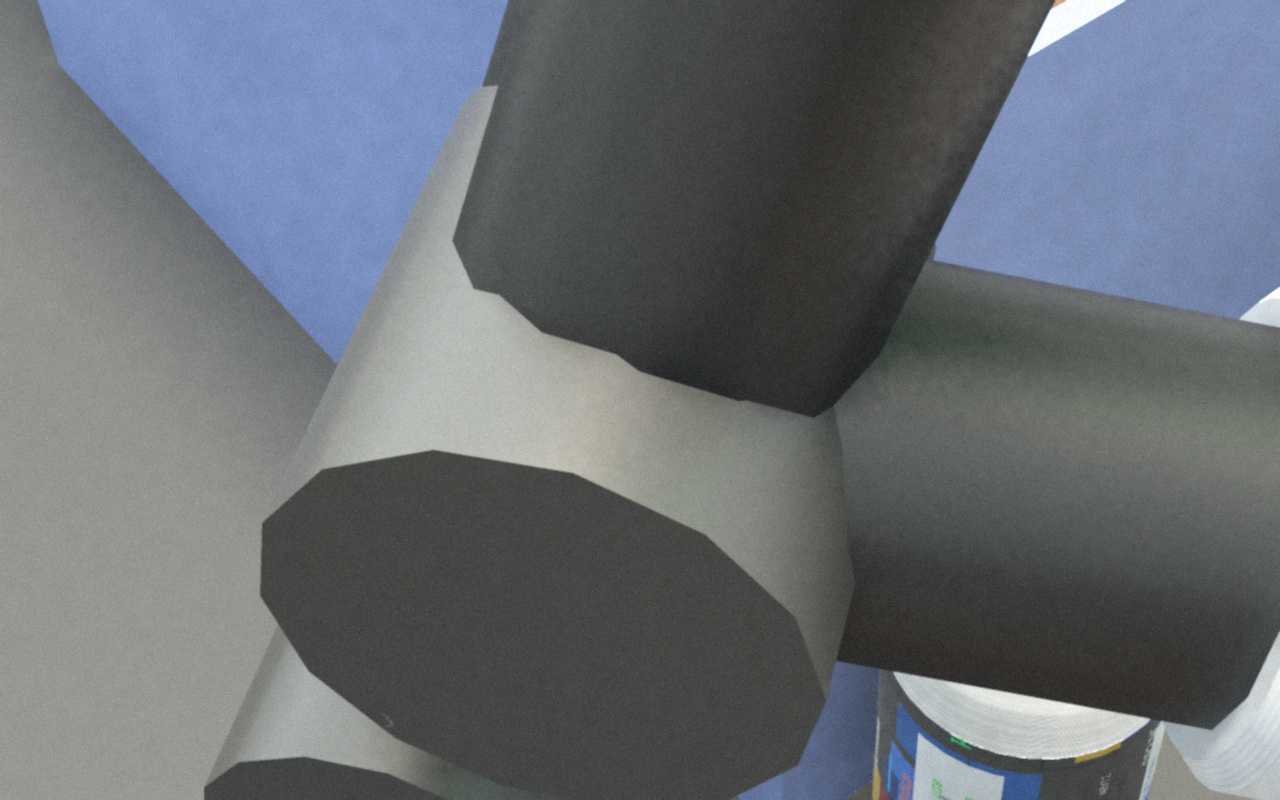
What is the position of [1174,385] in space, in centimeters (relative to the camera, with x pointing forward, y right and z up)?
(21.8, 5.5, 0.2)

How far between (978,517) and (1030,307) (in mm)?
25

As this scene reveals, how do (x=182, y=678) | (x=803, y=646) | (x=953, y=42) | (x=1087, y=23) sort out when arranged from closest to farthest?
(x=953, y=42), (x=803, y=646), (x=1087, y=23), (x=182, y=678)

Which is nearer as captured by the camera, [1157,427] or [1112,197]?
[1157,427]

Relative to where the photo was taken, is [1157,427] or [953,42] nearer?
[953,42]

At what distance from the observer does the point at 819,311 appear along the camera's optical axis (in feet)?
0.644

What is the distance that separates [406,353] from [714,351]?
31 mm

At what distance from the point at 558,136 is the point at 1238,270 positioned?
335 millimetres

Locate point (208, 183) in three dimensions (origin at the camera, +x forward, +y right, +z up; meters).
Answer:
(0.661, -0.136, 0.068)

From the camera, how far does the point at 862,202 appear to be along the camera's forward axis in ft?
0.614

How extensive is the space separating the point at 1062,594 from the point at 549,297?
0.202 ft

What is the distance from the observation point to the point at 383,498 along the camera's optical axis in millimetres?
200

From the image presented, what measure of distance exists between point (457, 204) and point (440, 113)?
0.834 feet

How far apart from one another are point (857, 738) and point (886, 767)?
0.049 meters

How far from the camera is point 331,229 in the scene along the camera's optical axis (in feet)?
1.901

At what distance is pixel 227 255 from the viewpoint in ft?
2.221

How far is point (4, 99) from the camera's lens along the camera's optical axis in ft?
2.411

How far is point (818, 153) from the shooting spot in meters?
0.181

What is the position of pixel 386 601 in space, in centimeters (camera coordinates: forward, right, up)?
(21.4, -2.6, -2.0)

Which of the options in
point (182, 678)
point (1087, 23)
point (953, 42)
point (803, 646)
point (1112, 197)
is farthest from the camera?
point (182, 678)

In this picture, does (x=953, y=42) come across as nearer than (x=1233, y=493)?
Yes

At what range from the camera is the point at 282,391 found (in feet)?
2.088

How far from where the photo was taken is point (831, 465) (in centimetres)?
20.9
